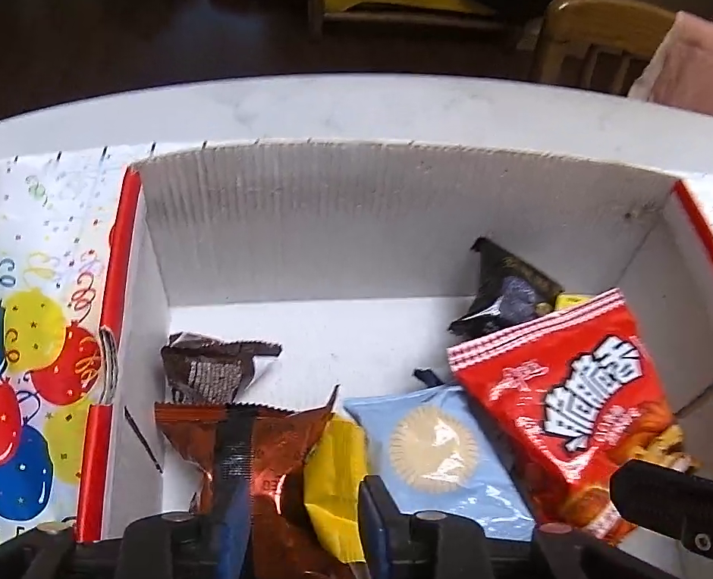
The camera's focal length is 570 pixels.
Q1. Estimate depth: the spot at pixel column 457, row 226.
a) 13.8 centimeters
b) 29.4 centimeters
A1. b) 29.4 centimeters

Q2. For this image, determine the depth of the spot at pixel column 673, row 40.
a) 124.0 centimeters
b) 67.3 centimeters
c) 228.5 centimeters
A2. b) 67.3 centimeters

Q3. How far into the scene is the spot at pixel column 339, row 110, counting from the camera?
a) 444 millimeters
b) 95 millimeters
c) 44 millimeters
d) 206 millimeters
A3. a) 444 millimeters

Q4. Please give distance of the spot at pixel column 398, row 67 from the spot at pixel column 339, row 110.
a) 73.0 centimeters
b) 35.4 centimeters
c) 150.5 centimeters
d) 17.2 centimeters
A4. c) 150.5 centimeters

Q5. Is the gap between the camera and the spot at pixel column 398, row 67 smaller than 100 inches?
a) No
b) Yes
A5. b) Yes

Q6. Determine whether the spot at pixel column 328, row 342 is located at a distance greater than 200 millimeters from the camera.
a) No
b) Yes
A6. b) Yes

